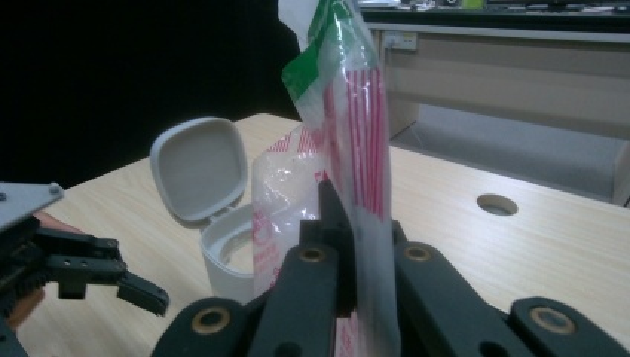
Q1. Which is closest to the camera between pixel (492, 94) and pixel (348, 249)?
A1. Pixel (348, 249)

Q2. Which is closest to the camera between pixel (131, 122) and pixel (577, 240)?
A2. Pixel (577, 240)

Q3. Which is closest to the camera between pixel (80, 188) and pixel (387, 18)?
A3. Pixel (80, 188)

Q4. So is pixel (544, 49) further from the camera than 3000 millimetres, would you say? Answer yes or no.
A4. No

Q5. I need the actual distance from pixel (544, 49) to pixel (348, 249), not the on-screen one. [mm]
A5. Approx. 1708 millimetres

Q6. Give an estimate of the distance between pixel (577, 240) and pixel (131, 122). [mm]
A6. Approx. 921 millimetres

